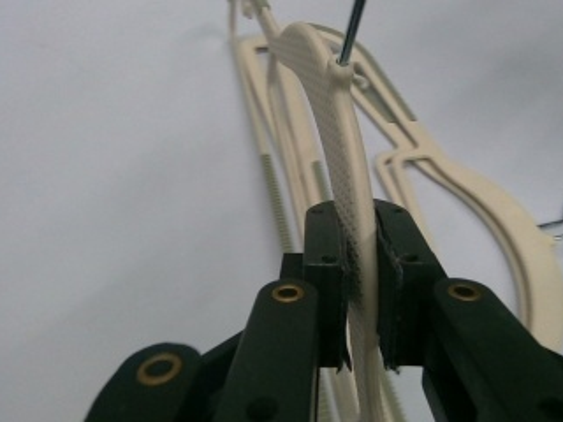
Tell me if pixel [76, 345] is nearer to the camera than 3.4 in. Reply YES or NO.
NO.

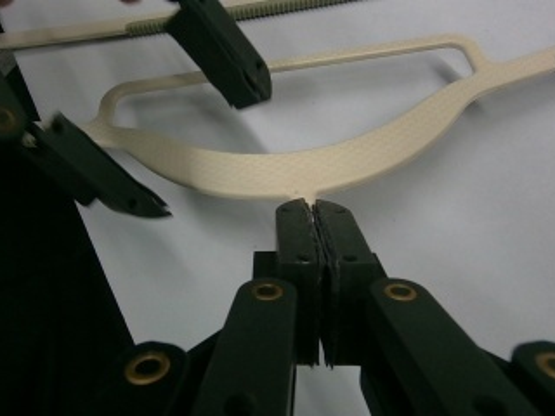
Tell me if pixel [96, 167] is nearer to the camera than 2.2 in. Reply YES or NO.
NO.

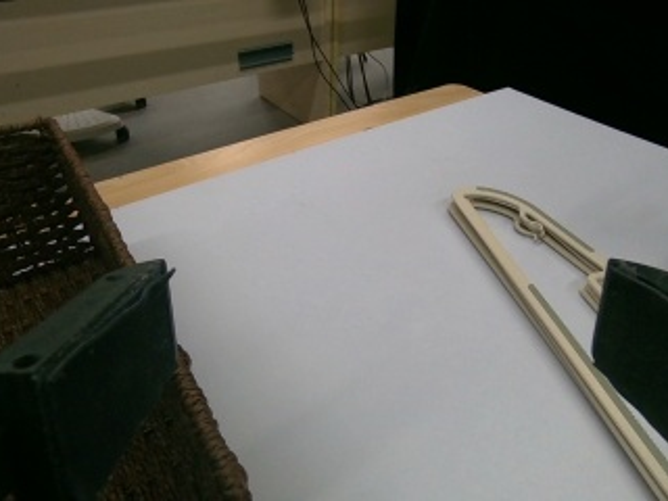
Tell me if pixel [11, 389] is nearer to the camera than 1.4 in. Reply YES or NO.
NO.

